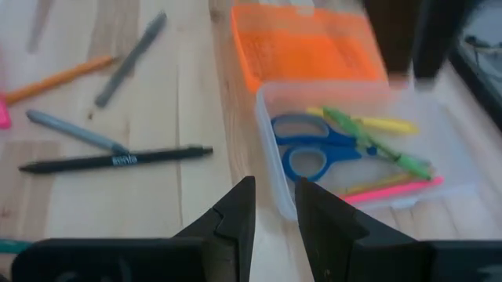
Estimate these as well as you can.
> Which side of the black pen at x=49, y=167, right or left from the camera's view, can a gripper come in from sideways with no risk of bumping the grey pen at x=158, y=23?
left
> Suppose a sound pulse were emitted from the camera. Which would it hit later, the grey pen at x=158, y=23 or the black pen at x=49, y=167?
the grey pen
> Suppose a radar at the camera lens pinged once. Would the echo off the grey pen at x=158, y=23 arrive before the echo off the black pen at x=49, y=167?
no
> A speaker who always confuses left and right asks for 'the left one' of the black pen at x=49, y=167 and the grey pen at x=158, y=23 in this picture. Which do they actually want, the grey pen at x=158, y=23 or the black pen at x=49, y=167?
the grey pen
